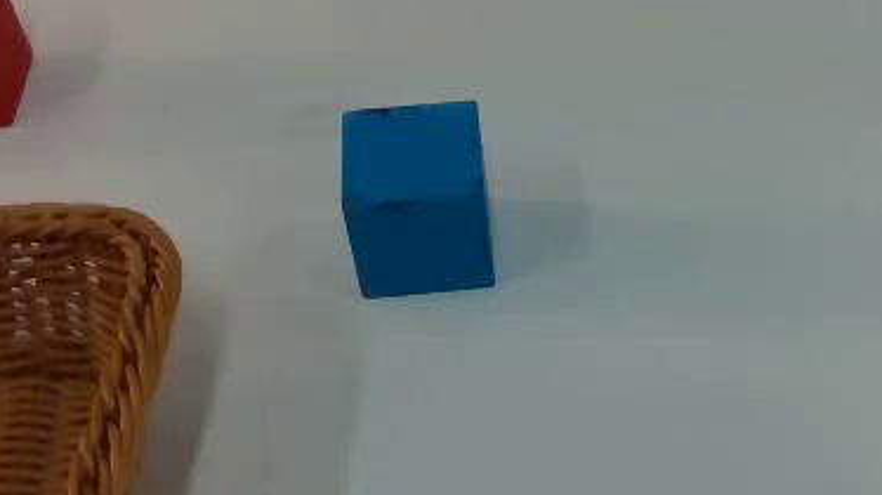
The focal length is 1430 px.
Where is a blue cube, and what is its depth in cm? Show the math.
Pixel: (416, 175)
Endpoints: (406, 108), (423, 293)
Size in the image = √((423 − 406)² + (293 − 108)²) = 186 px
Real size ≈ 6.7 cm
Depth = focal length × real size ÷ size in the image = 1430 × 6.7 ÷ 186 = 51.5 cm
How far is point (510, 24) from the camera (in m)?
0.635
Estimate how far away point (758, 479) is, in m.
0.471
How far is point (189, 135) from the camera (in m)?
0.594
